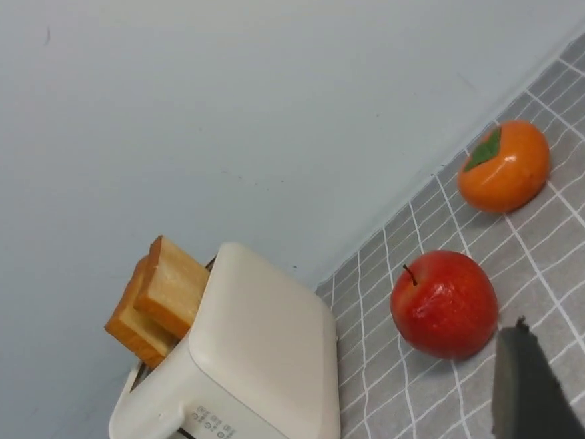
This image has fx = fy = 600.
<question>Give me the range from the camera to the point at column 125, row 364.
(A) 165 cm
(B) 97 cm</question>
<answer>B</answer>
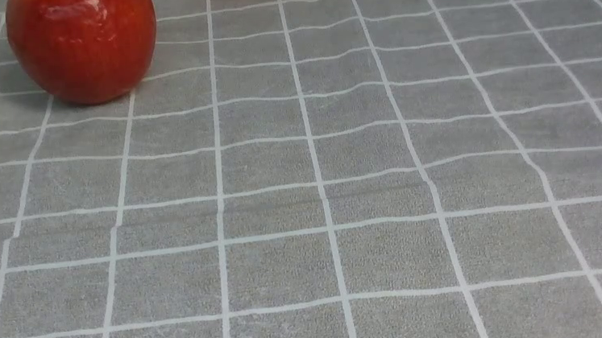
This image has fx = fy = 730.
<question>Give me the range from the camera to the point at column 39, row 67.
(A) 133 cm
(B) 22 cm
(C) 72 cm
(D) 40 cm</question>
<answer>D</answer>
